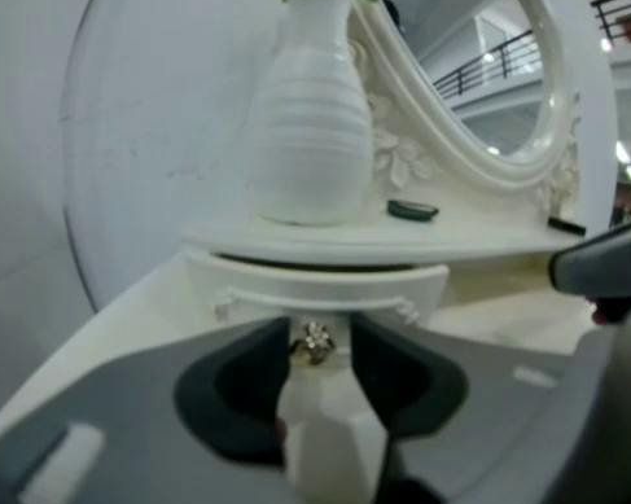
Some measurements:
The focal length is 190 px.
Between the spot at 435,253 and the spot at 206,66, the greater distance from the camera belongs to the spot at 206,66.
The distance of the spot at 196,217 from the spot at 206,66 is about 8.7 inches.
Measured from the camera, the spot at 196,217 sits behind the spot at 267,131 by 6.5 inches.
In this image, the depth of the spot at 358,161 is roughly 4.7 inches.
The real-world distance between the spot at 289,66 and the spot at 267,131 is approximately 1.8 inches.
